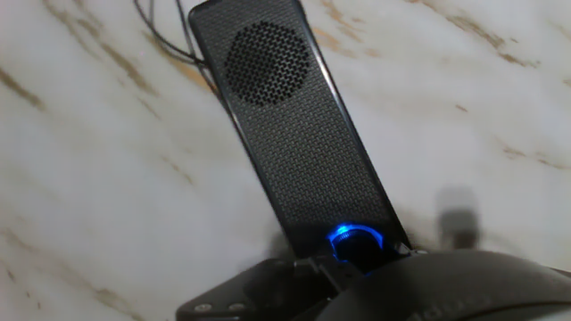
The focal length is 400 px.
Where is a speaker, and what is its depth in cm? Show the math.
Position in the image: (324, 185)
Opposite edges: (247, 151), (344, 107)
Size in pixels = √((344 − 247)² + (151 − 107)²) = 107 px
True size ≈ 5.9 cm
Depth = focal length × true size ÷ size in pixels = 400 × 5.9 ÷ 107 = 22.1 cm
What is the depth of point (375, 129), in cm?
27.4
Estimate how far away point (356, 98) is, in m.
0.275
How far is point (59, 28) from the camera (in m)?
0.278
